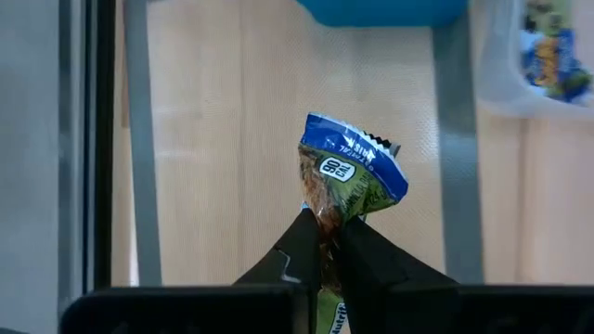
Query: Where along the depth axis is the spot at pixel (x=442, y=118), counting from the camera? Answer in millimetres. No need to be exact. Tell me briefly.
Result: Looks like 218 mm.
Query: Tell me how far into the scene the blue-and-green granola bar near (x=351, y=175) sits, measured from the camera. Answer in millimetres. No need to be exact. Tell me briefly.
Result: Close to 95 mm.
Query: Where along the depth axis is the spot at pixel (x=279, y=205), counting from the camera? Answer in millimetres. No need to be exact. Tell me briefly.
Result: The depth is 248 mm.
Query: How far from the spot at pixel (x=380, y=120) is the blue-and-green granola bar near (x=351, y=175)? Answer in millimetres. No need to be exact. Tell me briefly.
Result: My estimate is 146 mm.
